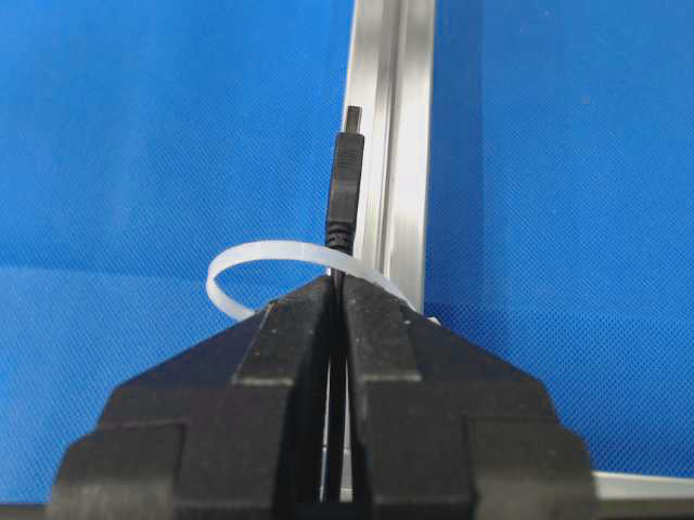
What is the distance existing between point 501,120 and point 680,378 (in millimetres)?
111

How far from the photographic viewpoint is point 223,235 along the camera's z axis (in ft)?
0.80

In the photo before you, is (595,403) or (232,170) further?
(232,170)

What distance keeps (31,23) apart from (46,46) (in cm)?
1.5

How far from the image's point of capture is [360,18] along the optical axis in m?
0.25

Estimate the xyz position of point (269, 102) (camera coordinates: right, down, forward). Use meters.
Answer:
(-0.028, -0.064, 0.269)

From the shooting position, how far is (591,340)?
229 millimetres

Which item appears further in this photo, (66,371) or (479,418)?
(66,371)

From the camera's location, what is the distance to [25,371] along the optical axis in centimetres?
22.2

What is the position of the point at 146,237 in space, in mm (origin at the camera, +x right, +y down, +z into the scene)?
(-68, -11, 244)

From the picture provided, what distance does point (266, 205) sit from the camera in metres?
0.25

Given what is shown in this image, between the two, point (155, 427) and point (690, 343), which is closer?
point (155, 427)

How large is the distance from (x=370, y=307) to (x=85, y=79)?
0.20 meters

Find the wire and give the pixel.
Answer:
[345,190]

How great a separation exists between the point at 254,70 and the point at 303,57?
0.066 feet

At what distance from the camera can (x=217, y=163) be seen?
257 millimetres

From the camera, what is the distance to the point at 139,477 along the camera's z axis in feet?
0.21

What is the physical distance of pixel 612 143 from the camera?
10.35 inches
